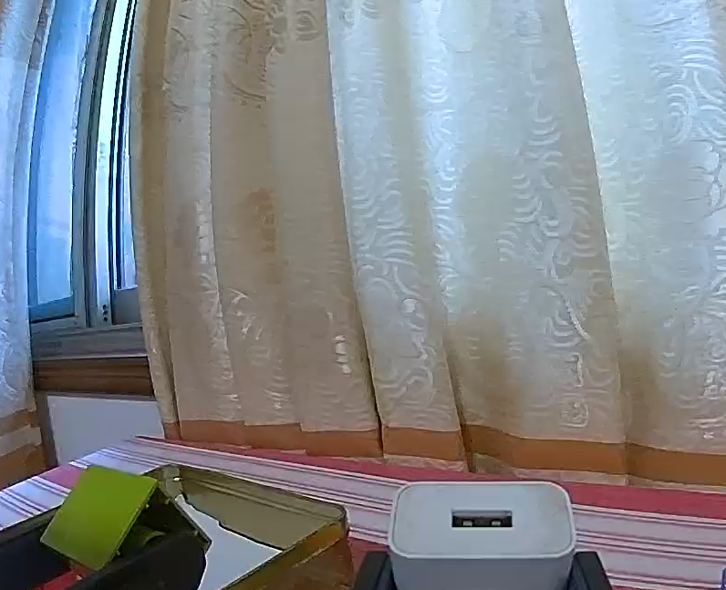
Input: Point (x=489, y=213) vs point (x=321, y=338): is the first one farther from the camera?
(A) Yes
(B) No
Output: B
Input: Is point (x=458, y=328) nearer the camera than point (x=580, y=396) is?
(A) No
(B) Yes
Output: A
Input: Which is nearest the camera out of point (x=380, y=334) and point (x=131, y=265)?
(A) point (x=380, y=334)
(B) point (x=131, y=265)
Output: A
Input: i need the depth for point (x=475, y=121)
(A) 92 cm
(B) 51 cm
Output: B
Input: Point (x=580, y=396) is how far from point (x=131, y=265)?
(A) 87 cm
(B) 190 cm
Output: A
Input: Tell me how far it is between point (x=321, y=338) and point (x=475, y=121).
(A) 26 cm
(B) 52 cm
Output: A
